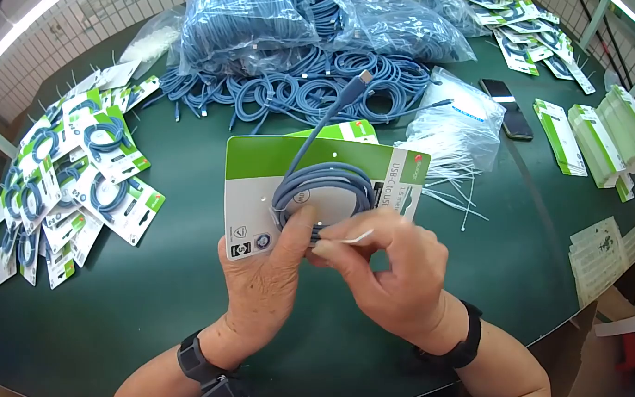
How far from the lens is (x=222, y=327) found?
228 millimetres

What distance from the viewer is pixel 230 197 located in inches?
7.87

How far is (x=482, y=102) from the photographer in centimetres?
46.4

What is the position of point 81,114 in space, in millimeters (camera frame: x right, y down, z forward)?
(-501, -197, 436)

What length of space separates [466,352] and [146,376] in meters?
0.335

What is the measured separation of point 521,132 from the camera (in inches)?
17.70

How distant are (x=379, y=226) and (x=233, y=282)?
0.127 m

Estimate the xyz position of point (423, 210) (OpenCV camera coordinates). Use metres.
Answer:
(0.158, 0.016, 0.401)

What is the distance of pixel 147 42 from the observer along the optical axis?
622 millimetres

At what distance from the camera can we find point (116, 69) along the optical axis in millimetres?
606

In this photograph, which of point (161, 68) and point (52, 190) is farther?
point (161, 68)

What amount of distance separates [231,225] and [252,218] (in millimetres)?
17

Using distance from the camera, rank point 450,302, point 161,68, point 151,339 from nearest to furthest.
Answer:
point 450,302, point 151,339, point 161,68

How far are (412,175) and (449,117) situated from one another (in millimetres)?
272

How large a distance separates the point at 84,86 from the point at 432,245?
3.137ft

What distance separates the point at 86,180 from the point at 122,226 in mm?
122

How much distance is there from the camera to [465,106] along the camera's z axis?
1.489 ft

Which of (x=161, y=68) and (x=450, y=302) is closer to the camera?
(x=450, y=302)

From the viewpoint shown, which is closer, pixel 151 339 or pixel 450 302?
pixel 450 302

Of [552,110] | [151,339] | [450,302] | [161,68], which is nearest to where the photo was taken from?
[450,302]

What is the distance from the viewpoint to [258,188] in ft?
0.692

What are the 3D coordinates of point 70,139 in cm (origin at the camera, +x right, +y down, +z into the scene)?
(-50.9, -13.7, 41.4)

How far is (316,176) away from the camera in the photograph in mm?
197
